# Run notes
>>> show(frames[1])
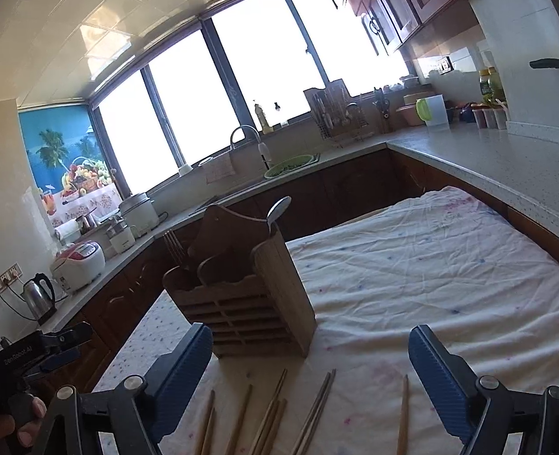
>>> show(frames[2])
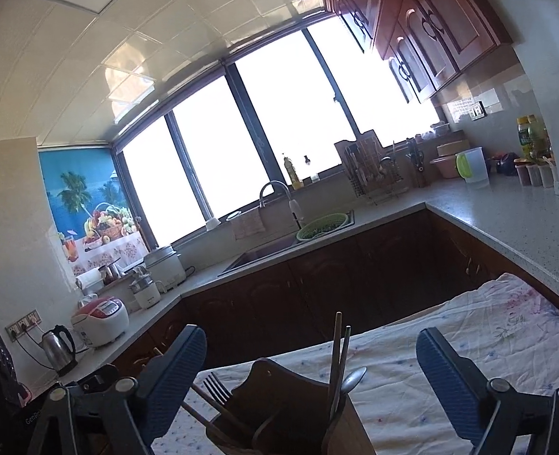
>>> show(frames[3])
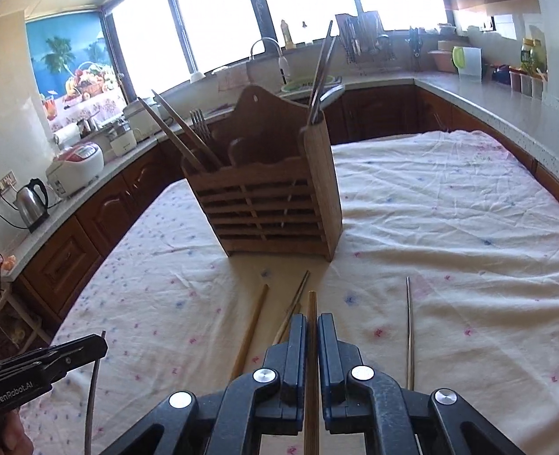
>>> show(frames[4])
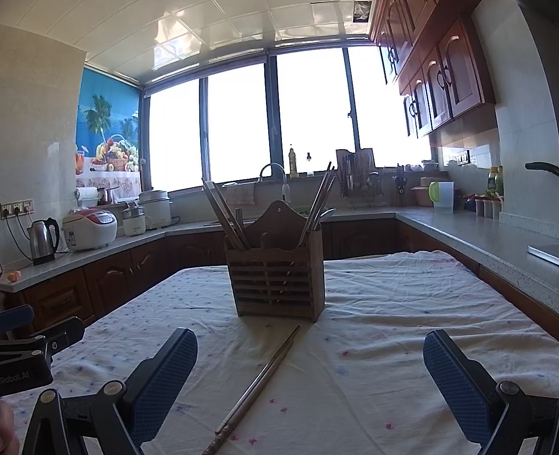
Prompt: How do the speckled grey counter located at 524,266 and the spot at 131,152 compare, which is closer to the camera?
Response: The speckled grey counter located at 524,266

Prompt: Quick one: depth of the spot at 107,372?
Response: 256 mm

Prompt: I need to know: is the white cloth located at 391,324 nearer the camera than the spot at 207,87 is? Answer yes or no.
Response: Yes

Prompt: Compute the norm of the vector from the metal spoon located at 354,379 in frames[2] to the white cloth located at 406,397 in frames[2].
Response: 173 mm

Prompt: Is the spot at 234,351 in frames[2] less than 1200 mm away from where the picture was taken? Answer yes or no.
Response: No

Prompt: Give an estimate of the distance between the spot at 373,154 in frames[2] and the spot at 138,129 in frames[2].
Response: 1878 mm

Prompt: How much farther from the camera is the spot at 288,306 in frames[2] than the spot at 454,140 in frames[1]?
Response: 685 mm

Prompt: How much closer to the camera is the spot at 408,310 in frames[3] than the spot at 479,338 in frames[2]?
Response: 104 mm

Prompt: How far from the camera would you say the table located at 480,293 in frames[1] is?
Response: 224 mm

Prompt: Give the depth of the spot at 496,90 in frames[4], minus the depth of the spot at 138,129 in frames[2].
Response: -1363 mm

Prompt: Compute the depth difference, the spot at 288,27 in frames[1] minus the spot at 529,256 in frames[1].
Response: 1234 mm

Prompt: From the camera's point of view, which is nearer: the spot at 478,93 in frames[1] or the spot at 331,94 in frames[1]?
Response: The spot at 478,93 in frames[1]

